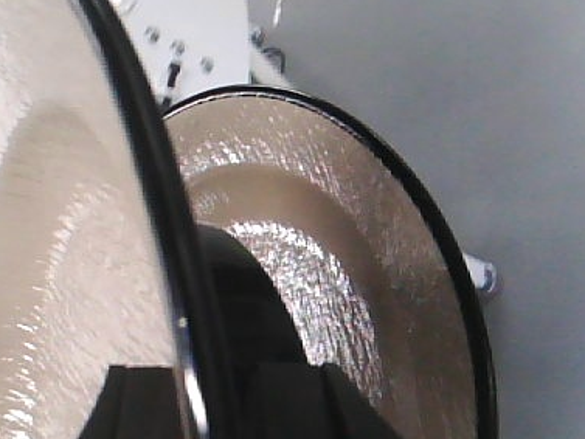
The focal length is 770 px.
Q1. farther from camera: point (205,410) or point (24,252)? Reply in plain English.
A1. I'd go with point (24,252).

Q2. farther from camera: point (25,349) or point (179,373)? Reply in plain English.
A2. I'd go with point (25,349).

Q3. farther from camera: point (393,10) or point (244,306)? Reply in plain English.
A3. I'd go with point (393,10).

Q4. How far away from the viewer does point (179,320) sit? Reply in plain English.
A4. Maybe 96 mm.

Q5. Please estimate how far point (393,10) lies from point (205,410). Reply in plain English.
A5. The distance is about 1676 mm.

